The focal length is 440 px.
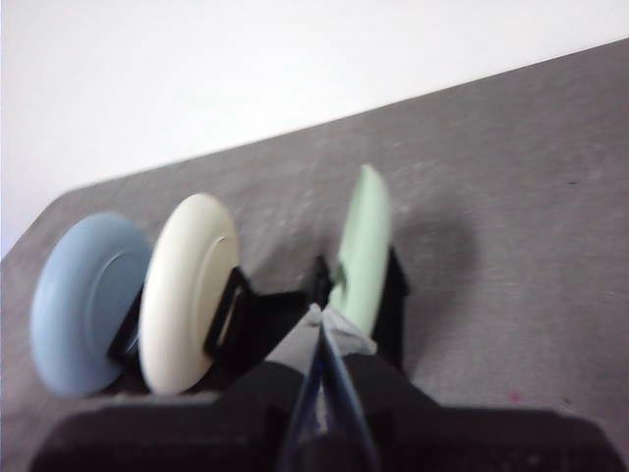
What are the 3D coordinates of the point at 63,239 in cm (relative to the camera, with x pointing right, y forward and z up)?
(-25.8, 44.3, -0.5)

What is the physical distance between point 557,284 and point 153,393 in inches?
17.24

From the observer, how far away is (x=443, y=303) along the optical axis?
0.446m

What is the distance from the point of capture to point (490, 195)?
0.525 metres

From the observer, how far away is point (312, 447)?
0.086 metres

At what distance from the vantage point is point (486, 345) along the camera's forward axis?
0.399m

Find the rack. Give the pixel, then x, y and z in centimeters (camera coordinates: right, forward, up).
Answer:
(285, 316), at (-4.3, 51.0, -9.4)

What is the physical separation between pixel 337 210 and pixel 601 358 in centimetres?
35.2

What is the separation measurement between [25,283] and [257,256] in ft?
1.581

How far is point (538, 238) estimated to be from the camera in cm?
45.7

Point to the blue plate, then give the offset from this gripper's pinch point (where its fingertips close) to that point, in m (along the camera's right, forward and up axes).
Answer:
(89, 299), offset (-0.231, 0.310, -0.039)

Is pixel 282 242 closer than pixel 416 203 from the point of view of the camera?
No

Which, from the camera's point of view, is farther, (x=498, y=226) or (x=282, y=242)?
(x=282, y=242)

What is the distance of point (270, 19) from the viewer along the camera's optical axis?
2.279ft

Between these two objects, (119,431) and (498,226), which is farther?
(498,226)

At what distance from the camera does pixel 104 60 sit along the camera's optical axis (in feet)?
2.584

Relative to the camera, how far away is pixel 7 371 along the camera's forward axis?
2.081ft

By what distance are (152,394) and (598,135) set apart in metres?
0.597

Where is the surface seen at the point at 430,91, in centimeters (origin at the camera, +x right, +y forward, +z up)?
(18.1, 74.2, 23.8)
